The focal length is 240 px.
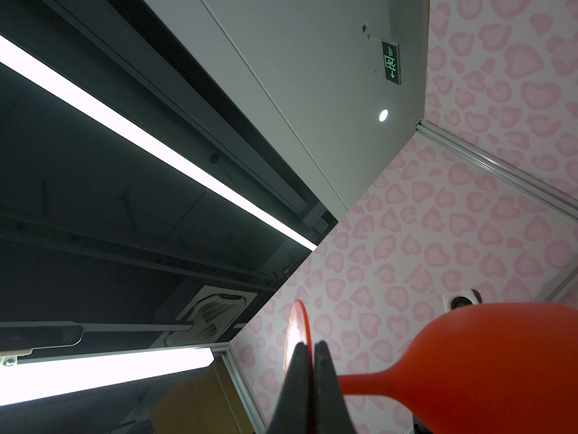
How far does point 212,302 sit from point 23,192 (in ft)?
5.67

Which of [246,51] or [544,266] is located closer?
[544,266]

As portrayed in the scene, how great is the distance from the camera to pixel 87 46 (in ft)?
5.25

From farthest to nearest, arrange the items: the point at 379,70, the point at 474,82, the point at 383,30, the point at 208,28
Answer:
the point at 379,70, the point at 383,30, the point at 208,28, the point at 474,82

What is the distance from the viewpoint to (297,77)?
1.73 metres

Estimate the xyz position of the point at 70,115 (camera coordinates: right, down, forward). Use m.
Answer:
(-1.500, -0.654, 1.815)

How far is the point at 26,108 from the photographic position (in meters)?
1.70

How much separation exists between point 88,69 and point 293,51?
1313 millimetres

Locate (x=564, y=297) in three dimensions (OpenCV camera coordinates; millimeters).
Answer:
(671, 182, 532)

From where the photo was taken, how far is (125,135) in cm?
134.5

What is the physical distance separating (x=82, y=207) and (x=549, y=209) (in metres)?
2.92

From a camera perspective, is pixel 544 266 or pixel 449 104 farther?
pixel 449 104

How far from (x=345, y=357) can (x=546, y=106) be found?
77.1cm

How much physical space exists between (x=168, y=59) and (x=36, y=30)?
0.63m

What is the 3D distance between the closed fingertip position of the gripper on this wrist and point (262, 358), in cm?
87.2

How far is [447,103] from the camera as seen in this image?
26.85 inches

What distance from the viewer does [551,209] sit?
0.59 meters

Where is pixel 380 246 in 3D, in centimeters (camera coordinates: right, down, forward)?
(30.9, 9.3, 78.9)

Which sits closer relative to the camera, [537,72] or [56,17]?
[537,72]

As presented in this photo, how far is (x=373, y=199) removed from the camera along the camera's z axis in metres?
0.85

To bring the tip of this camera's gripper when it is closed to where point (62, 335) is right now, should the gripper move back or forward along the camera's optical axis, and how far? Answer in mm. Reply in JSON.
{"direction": "forward", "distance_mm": 338}

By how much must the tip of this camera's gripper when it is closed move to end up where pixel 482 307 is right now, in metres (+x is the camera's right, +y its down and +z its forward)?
(0.106, -0.002, 0.038)

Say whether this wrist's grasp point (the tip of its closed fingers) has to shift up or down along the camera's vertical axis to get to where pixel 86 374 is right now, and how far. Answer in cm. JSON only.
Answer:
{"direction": "down", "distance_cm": 24.6}

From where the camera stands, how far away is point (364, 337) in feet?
2.39

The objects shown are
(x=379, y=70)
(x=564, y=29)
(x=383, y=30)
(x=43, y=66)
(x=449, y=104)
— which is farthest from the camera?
(x=379, y=70)

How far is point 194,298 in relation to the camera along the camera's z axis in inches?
102.38

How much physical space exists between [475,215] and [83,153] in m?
2.52
